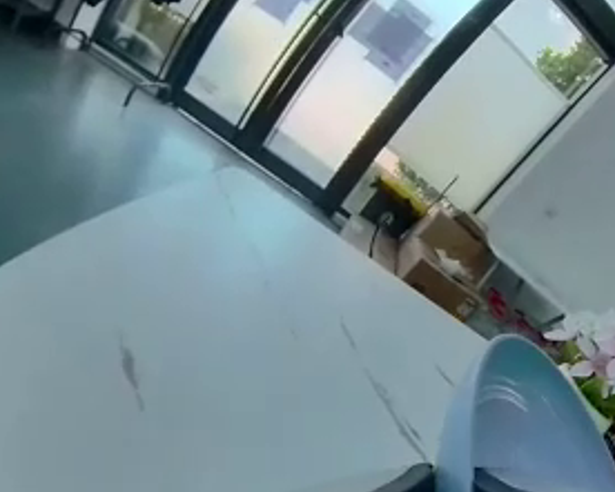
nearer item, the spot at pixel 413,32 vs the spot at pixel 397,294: spot at pixel 397,294
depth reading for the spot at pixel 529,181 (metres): 2.05
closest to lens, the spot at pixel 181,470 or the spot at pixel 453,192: spot at pixel 181,470
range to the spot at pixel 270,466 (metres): 0.17
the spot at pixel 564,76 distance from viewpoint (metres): 2.00
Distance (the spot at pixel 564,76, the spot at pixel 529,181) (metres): 0.95
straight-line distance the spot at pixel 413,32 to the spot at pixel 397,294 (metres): 2.49
